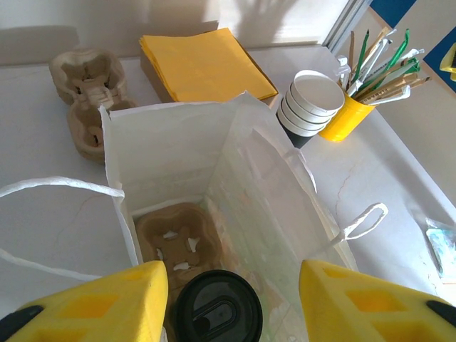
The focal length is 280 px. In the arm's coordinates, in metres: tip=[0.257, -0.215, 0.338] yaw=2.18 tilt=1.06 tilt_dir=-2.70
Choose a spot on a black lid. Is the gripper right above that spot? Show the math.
Black lid: at (217, 310)
Where the gripper would land: (171, 326)
Gap right in the picture: about 0.041 m
Gap up in the picture: about 0.014 m
Picture right, in the arm's axes = (cos(yaw), sin(yaw)) = (cos(2.18), sin(2.18)) = (-0.572, 0.820)
Picture up, in the arm's axes = (-sin(yaw), cos(yaw)) = (-0.820, -0.572)
Move = gap right * picture right + gap up * picture up = 0.041 * (-0.572, 0.820) + 0.014 * (-0.820, -0.572) = (-0.035, 0.026) m
Target = tip + move = (0.257, -0.215) + (-0.035, 0.026) = (0.222, -0.189) m
Length of the move = sqrt((-0.035)^2 + 0.026^2) = 0.044 m
Lined up (within 0.02 m)? 0.044 >= 0.02, so no
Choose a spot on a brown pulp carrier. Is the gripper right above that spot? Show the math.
Brown pulp carrier: at (174, 235)
Where the gripper would land: (171, 326)
Gap right in the picture: about 0.002 m
Gap up in the picture: about 0.128 m
Picture right, in the arm's axes = (cos(yaw), sin(yaw)) = (cos(2.18), sin(2.18)) = (-0.572, 0.820)
Picture up, in the arm's axes = (-sin(yaw), cos(yaw)) = (-0.820, -0.572)
Move = gap right * picture right + gap up * picture up = 0.002 * (-0.572, 0.820) + 0.128 * (-0.820, -0.572) = (-0.106, -0.072) m
Target = tip + move = (0.257, -0.215) + (-0.106, -0.072) = (0.151, -0.287) m
Length of the move = sqrt((-0.106)^2 + (-0.072)^2) = 0.128 m
Lined up (within 0.02 m)? 0.128 >= 0.02, so no
